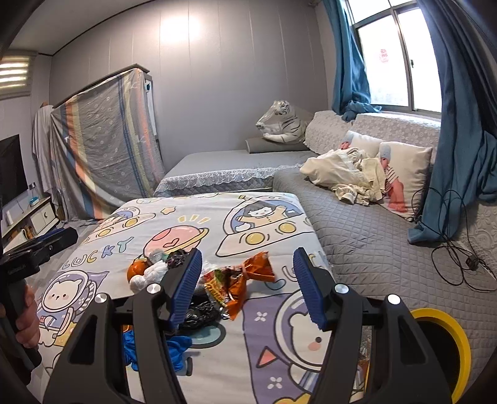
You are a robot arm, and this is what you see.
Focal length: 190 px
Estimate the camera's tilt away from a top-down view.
65°

